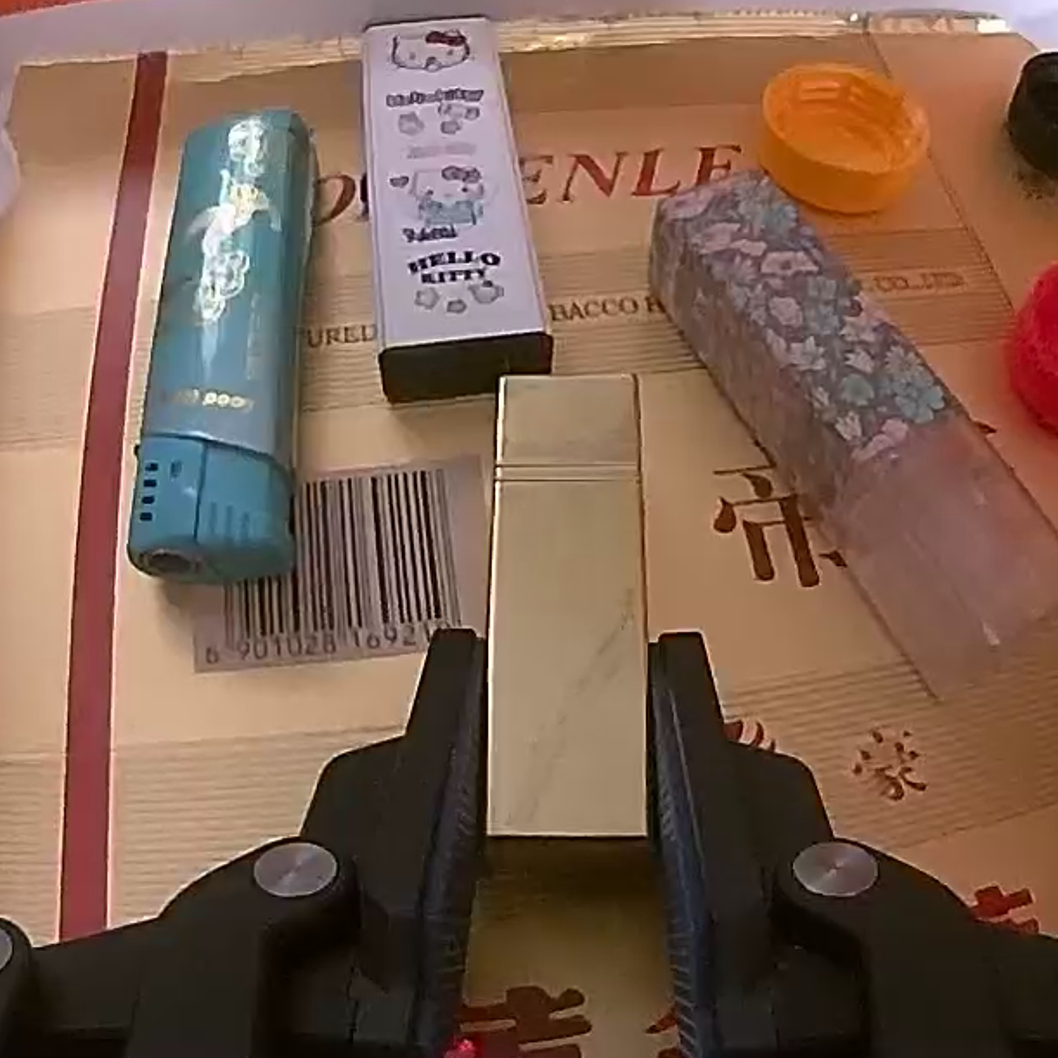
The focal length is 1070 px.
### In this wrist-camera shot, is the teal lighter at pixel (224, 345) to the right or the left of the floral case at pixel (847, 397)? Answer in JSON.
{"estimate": "left"}

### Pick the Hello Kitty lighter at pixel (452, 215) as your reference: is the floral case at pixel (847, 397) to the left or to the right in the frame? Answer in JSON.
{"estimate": "right"}

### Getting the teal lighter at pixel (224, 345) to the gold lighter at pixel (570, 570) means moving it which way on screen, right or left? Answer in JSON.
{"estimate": "right"}

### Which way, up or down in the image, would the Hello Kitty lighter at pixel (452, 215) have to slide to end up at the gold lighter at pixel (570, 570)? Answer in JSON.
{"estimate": "down"}

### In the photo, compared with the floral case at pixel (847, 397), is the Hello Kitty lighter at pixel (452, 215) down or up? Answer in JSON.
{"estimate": "up"}

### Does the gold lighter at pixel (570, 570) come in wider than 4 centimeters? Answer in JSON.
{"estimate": false}

